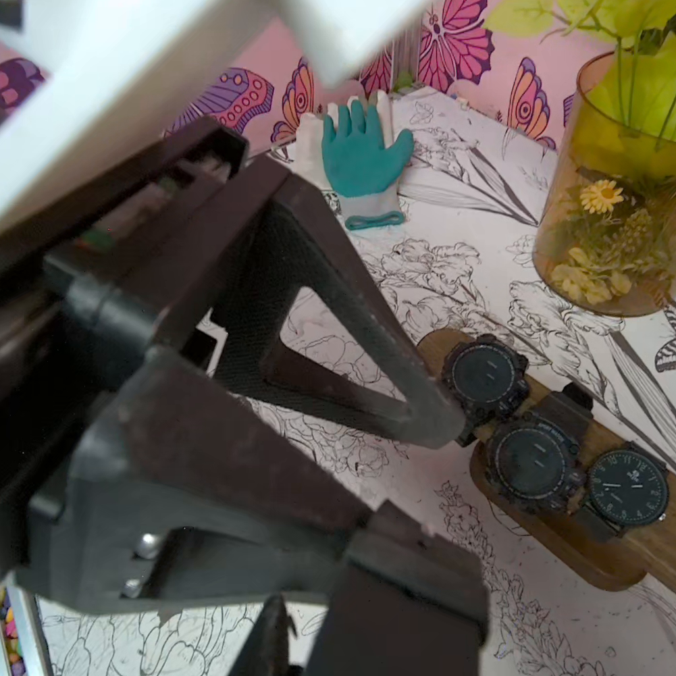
In the pointing direction, the distance still to close between the jaws and the round black watch located at [484, 367] is 7.8 inches.
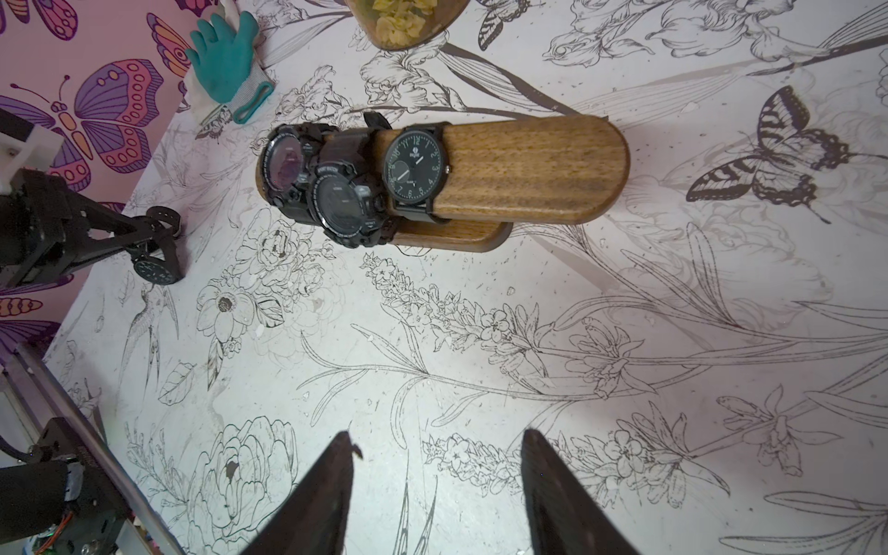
In the pointing direction, the distance still to close between the jaws and the wooden stand located at [538, 170] is 4.0 inches.
